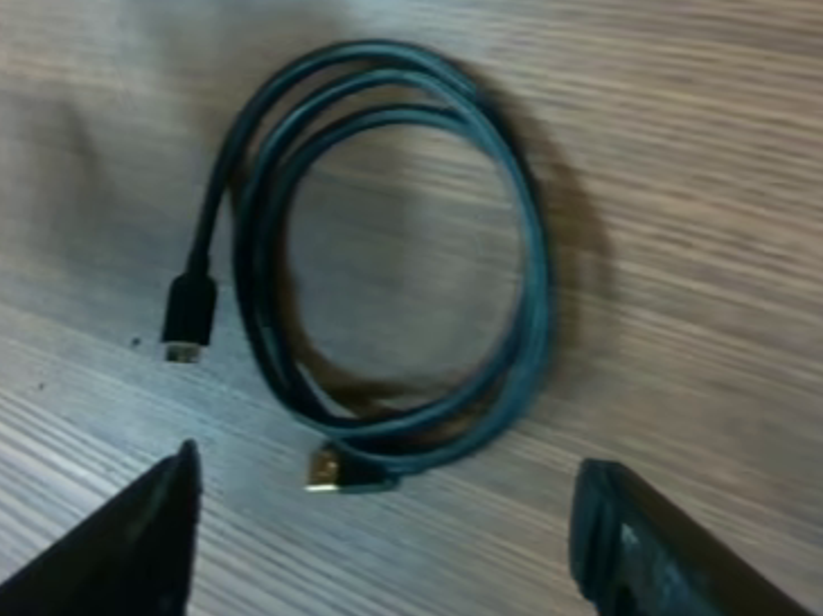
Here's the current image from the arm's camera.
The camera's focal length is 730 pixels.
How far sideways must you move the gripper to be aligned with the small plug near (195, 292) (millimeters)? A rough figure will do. 62 mm left
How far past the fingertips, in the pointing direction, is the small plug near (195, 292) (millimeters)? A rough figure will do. ~123 mm
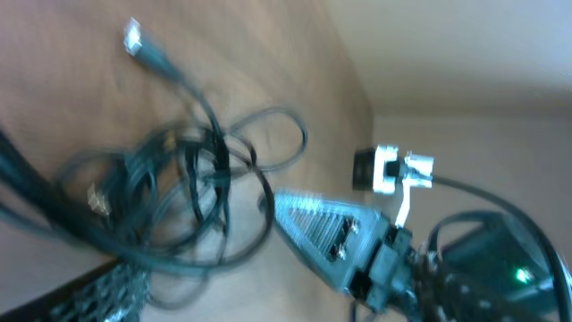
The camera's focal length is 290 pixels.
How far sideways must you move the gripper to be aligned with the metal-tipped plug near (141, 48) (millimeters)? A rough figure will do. 106 mm left
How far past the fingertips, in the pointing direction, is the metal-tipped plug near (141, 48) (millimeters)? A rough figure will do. ~155 mm
